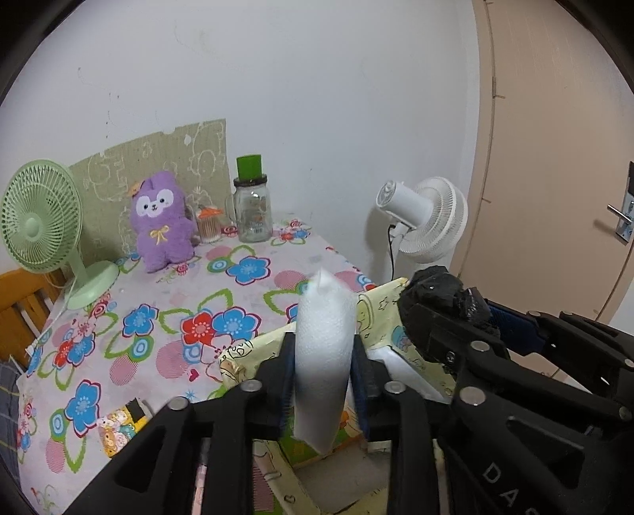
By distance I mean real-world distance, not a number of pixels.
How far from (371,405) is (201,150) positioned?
23.90 inches

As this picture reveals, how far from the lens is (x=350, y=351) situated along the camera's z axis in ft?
0.310

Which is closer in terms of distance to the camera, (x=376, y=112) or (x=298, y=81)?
(x=298, y=81)

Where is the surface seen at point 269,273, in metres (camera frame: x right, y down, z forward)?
(-0.088, -0.006, 0.423)

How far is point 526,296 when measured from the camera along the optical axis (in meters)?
0.778

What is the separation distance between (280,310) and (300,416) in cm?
25.5

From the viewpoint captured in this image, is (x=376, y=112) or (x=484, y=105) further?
(x=484, y=105)

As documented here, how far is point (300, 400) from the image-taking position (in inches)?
3.68

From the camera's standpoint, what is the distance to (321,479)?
157mm

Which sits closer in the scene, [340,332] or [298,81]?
[340,332]

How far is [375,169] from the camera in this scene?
2.376 ft

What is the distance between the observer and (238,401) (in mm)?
67

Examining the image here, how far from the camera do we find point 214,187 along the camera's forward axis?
1.772 ft

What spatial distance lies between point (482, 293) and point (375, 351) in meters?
1.083

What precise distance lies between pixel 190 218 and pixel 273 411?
1.776ft

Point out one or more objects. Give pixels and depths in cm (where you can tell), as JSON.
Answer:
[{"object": "purple plush", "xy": [161, 222], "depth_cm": 41.1}, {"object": "yellow cartoon-print box", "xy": [380, 312], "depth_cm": 24.1}, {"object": "white soft roll", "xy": [322, 356], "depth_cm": 8.7}, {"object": "green fan", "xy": [37, 222]}, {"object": "flowered table", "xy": [157, 317], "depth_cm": 32.2}]

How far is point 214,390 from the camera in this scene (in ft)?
0.772

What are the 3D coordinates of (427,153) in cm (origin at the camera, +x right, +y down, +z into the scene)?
(41.0, -46.8, 77.9)
